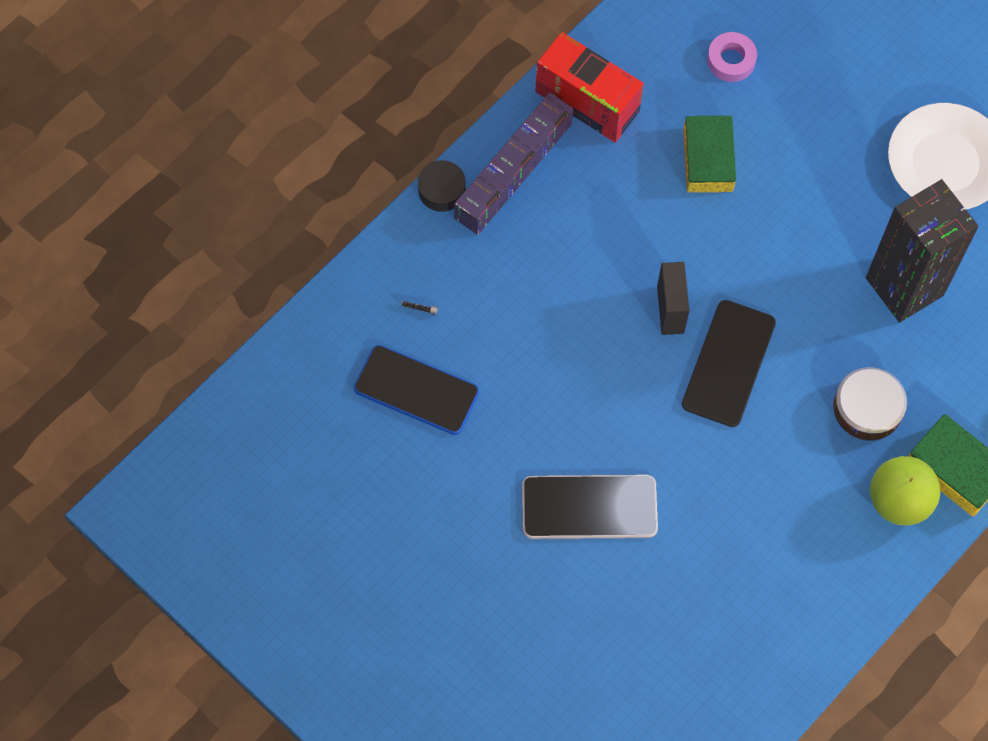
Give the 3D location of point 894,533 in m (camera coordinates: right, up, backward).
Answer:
(0.478, -0.194, -2.702)

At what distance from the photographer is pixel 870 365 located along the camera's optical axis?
109.39 inches

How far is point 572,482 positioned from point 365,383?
0.920 feet

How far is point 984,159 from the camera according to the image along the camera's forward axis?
113.11 inches

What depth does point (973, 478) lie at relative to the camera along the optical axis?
2688 millimetres

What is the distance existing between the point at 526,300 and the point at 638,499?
0.957 feet

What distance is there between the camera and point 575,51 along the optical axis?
2841mm

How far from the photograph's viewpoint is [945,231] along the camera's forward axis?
2614mm

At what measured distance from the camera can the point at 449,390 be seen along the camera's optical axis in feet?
9.032

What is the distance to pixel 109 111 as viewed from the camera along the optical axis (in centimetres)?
359.6

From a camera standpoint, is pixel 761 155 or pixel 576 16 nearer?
pixel 761 155

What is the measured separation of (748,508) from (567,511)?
0.715 feet

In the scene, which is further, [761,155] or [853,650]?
[761,155]

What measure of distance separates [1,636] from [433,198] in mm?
994

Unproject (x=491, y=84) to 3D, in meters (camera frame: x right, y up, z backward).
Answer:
(-0.003, 0.458, -3.619)

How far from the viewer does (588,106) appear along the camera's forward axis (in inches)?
112.06

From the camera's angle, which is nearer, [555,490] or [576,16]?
[555,490]
